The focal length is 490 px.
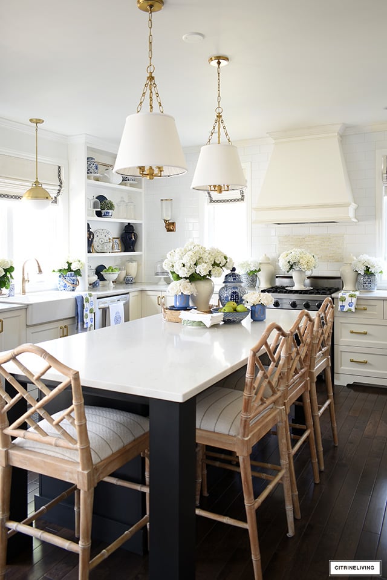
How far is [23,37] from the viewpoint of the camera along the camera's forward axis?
305 cm

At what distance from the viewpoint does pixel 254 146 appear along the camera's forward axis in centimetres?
588

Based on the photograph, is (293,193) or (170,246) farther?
(170,246)

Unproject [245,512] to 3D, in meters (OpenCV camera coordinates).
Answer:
(0.28, 1.19, 2.61)

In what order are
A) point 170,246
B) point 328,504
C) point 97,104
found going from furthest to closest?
point 170,246
point 97,104
point 328,504

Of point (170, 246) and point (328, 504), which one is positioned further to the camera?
point (170, 246)

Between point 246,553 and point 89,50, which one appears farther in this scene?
point 89,50

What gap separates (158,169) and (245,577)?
203 cm

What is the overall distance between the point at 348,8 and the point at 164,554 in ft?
9.46

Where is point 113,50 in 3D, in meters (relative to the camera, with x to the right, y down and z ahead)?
(-0.53, -1.59, 3.25)

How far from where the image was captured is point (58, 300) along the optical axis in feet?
15.5

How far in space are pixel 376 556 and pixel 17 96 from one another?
13.7 ft

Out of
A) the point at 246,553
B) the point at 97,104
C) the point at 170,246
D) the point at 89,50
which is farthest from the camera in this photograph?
the point at 170,246

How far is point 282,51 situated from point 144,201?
12.0 ft

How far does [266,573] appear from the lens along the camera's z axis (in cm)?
209

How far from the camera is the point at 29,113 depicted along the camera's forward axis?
4.68 meters

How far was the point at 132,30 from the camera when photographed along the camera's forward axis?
9.71ft

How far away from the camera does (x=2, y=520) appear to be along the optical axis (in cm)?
194

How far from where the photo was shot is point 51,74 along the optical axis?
12.1ft

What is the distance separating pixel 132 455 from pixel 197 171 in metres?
1.93

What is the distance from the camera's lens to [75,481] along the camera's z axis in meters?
1.76

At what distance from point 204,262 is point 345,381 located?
2.54 m

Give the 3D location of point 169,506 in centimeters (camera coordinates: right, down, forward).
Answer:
(-9, 78, 175)
